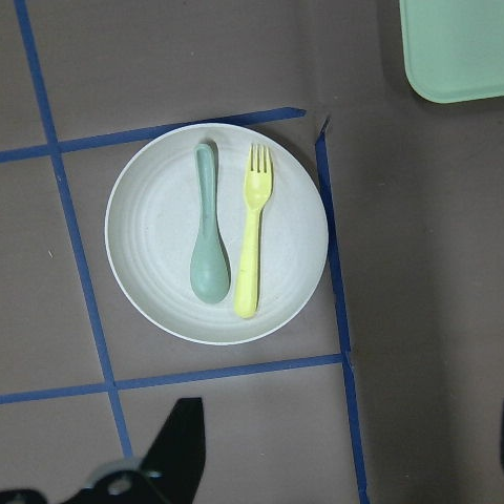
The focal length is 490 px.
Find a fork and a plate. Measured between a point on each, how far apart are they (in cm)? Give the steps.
Fork: at (258, 183), depth: about 43.3 cm
Plate: at (153, 204), depth: about 44.6 cm
Offset in the image plane: about 9.9 cm
Depth offset = 44.6 - 43.3 = 1.3 cm
Total distance = sqrt(offset in the image plane^2 + depth offset^2) = sqrt(9.9^2 + 1.3^2) = 10.0 cm
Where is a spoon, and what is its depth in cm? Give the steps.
Pixel: (209, 268)
Edge pixels: (210, 145), (210, 302)
Span in pixels = 302 - 145 = 157 px
Real span: about 14.6 cm
Depth = focal length * real span / span in pixels = 490 * 14.6 / 157 = 45.6 cm
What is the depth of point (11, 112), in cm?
43.1
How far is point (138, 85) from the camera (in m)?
0.427
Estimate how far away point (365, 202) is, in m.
0.446
